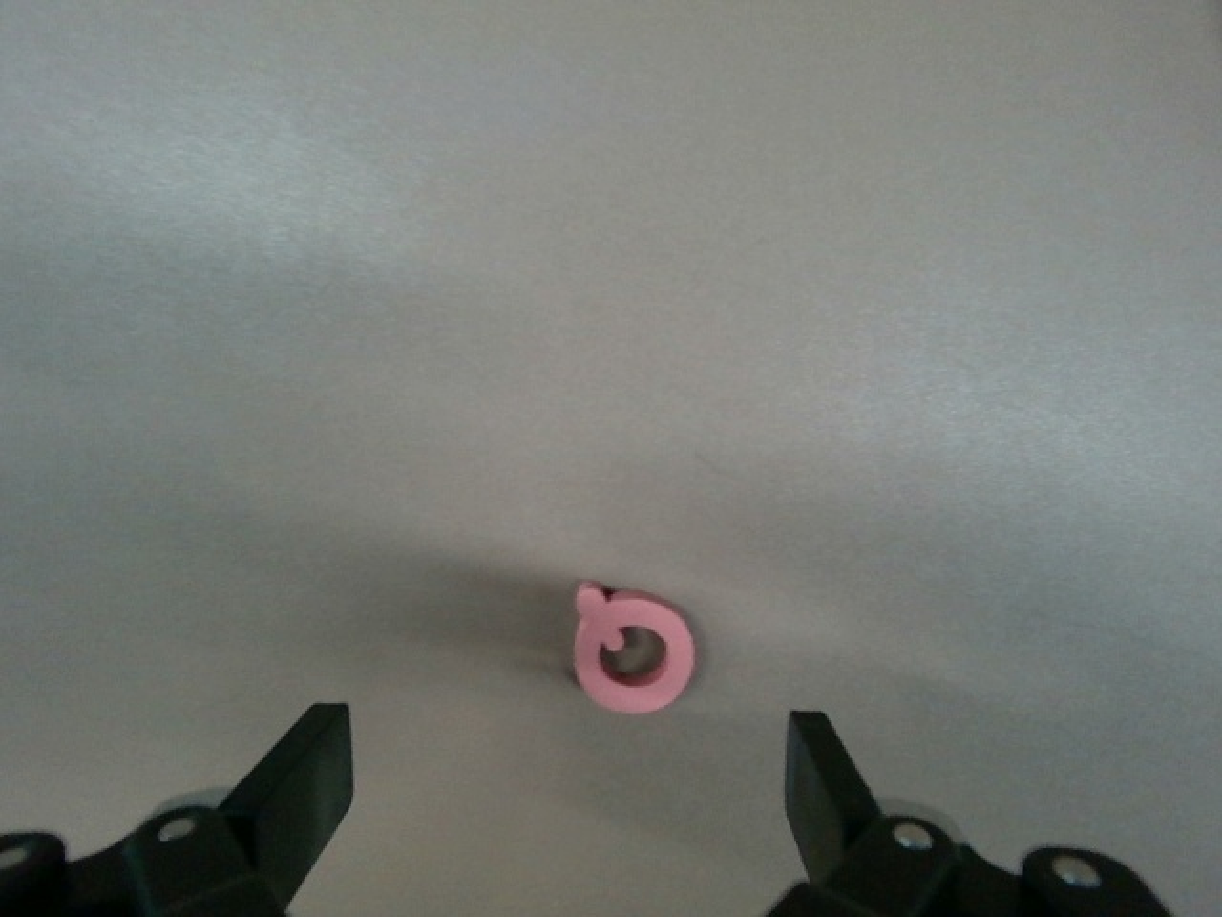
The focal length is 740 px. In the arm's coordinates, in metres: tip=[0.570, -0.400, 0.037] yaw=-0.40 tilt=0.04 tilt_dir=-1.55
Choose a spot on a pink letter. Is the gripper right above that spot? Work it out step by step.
Pink letter: at (631, 650)
Going straight down, the gripper lands at: (576, 682)
Error right in the image: about 0.014 m
Error up in the image: about 0.007 m
Image right, in the arm's axes = (cos(yaw), sin(yaw)) = (cos(-0.40), sin(-0.40)) = (0.921, -0.389)
Image up, in the arm's axes = (-sin(yaw), cos(yaw)) = (0.389, 0.921)
Move = error right * image right + error up * image up = 0.014 * (0.921, -0.389) + 0.007 * (0.389, 0.921) = (0.016, 0.001) m
Goal = tip + move = (0.570, -0.400) + (0.016, 0.001) = (0.586, -0.399) m
Length of the move = sqrt(0.016^2 + 0.001^2) = 0.016 m
Lined up (within 0.02 m)? 0.016 < 0.02, so yes
